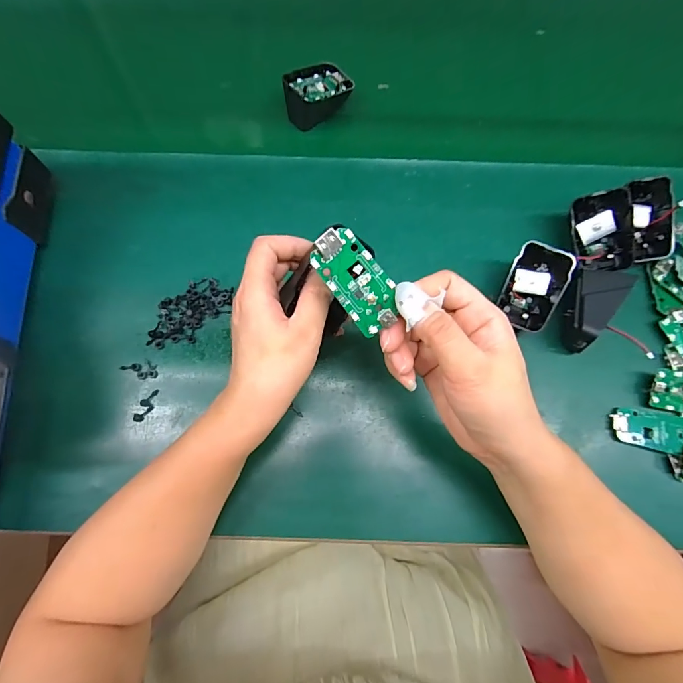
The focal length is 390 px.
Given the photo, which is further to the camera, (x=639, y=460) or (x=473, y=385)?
(x=639, y=460)

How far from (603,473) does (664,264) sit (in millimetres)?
194

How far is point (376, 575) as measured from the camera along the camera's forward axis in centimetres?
34.6

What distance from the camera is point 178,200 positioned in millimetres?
358

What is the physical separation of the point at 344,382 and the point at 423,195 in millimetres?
200

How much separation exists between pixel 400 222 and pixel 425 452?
209mm

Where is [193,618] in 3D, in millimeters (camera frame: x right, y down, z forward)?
(-132, 246, 329)

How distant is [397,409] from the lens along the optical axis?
1.058 ft

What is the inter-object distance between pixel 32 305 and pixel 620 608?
490mm

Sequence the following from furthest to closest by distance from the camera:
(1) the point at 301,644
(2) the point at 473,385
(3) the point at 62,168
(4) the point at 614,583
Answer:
(3) the point at 62,168 → (1) the point at 301,644 → (4) the point at 614,583 → (2) the point at 473,385

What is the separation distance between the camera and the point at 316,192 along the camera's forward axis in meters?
0.375

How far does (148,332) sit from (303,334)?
6.79 inches

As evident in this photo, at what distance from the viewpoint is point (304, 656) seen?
0.975ft

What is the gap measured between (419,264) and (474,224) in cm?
7.0

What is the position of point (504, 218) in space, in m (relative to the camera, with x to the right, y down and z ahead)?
(0.154, -0.116, 0.379)

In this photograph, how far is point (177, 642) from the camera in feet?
1.050

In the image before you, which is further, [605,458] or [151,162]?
[151,162]

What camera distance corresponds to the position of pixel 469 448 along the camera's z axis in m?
0.248

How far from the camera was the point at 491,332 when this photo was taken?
0.225m

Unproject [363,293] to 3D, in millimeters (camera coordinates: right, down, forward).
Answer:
(12, -27, 222)

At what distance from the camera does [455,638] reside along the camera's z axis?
1.029ft

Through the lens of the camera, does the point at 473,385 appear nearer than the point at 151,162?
Yes

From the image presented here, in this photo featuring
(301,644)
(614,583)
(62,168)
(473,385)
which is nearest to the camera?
(473,385)
